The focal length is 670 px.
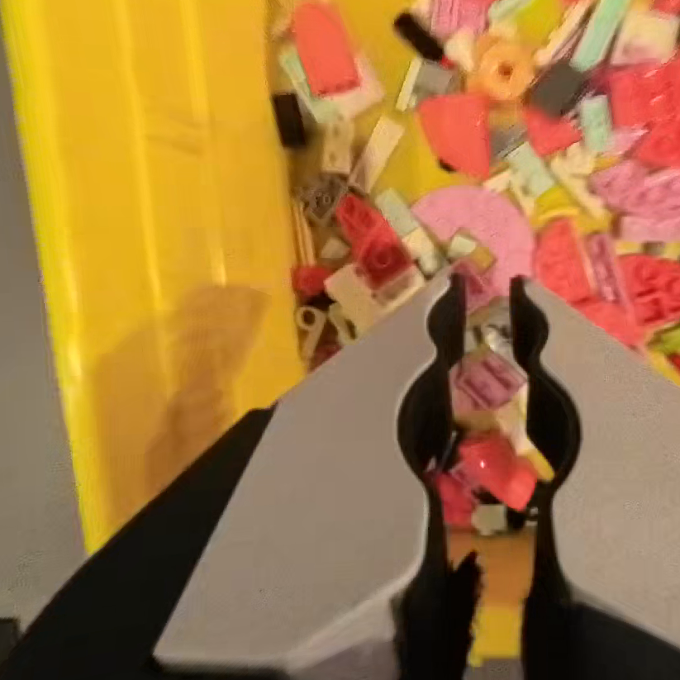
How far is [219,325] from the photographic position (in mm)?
187

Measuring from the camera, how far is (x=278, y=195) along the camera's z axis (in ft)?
0.722

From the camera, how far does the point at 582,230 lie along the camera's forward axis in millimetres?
203

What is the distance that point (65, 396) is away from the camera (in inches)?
5.74

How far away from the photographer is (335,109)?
0.717 feet

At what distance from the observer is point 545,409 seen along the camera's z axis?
10.1 centimetres

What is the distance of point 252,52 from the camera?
21.2 cm

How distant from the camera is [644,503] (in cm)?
7.4
